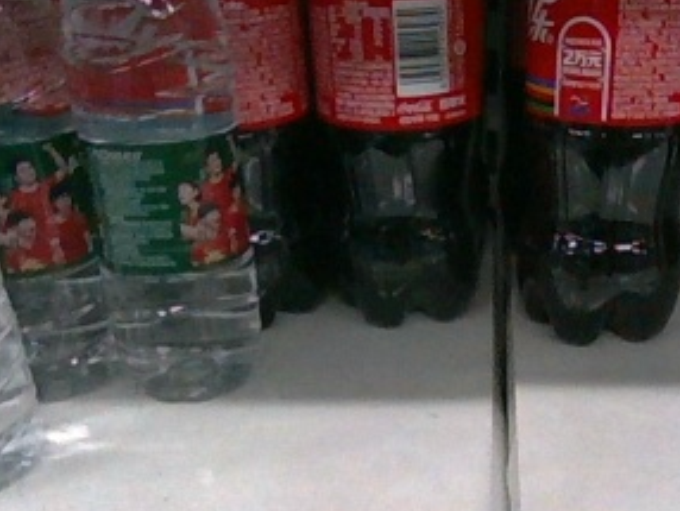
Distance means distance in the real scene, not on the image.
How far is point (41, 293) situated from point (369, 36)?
6.84 inches

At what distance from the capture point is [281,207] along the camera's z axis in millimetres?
471

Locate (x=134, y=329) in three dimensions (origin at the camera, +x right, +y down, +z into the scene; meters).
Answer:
(-0.086, 0.032, 0.419)

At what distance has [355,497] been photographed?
14.07 inches

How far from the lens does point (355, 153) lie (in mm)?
449

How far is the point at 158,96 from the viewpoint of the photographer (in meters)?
0.382

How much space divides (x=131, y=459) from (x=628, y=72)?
0.839 ft

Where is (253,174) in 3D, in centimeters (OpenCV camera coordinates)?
(-3.8, -3.5, 45.4)

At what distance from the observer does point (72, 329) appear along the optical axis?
42.9cm

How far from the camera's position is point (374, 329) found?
1.586 feet

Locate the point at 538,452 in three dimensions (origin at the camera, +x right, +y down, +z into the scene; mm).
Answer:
(76, 76, 355)

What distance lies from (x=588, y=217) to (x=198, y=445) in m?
0.194

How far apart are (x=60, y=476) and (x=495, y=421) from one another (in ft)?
0.580

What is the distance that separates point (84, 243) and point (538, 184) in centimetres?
19.7

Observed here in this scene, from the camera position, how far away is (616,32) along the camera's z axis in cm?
38.6

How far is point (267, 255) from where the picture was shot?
0.476 meters

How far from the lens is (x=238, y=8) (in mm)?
430

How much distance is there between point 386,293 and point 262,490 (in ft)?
0.461
